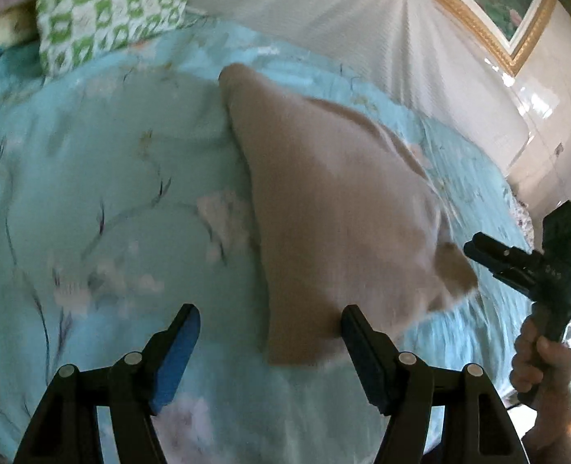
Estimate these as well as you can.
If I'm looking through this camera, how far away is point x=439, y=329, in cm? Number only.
21.5
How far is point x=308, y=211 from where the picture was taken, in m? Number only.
0.154
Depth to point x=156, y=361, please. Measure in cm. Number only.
6.8
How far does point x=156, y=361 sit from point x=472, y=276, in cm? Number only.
27.6
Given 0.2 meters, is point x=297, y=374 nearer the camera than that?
Yep
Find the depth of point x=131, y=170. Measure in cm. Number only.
16.6
